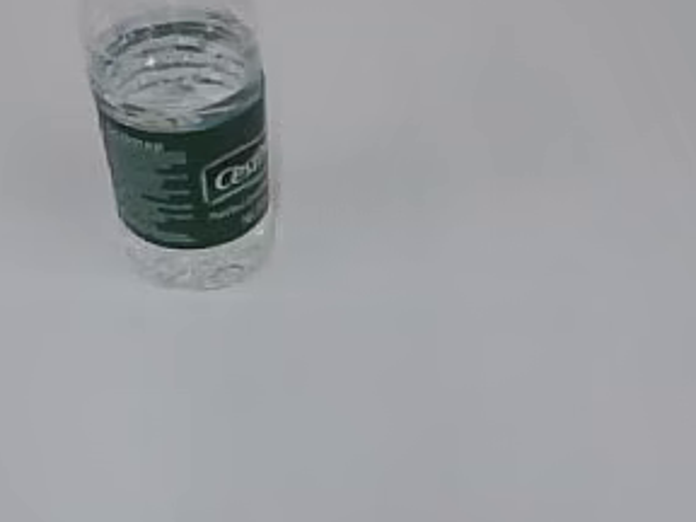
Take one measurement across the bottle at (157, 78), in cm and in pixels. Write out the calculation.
Real span ≈ 5.7 cm
Opposite edges: (91, 87), (261, 65)
Span in pixels = √((261 - 91)² + (87 - 65)²) = 171 px
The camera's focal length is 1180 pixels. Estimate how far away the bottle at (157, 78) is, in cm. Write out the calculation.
Distance = focal length · real span / span in pixels = 1180 · 5.7 / 171 = 39.3 cm
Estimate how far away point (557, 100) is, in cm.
51.6
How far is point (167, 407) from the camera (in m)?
0.422
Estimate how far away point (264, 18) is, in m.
0.558
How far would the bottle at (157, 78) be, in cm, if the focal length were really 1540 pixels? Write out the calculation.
Distance = focal length · real span / span in pixels = 1540 · 5.7 / 171 = 51.3 cm
